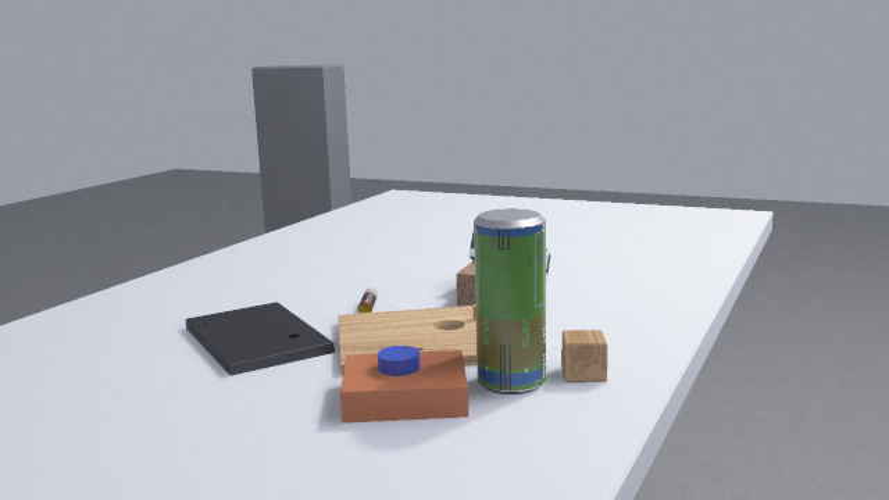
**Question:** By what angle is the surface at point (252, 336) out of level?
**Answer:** About 0 deg.

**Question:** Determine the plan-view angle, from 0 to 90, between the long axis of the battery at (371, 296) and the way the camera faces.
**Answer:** About 3 deg.

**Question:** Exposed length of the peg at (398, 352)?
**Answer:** About 12 millimeters.

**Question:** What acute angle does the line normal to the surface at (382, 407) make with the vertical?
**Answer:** About 90 deg.

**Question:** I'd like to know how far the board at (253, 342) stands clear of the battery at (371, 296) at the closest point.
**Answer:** About 59 millimeters.

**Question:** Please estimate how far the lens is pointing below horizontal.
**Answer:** About 14 deg.

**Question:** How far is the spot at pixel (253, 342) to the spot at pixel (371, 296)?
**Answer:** About 149 millimeters.

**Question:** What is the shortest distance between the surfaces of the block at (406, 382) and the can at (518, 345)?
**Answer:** About 11 millimeters.

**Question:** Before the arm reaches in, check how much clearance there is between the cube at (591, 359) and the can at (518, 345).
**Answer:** About 15 millimeters.

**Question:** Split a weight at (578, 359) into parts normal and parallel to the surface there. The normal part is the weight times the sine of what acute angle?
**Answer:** About 0 deg.

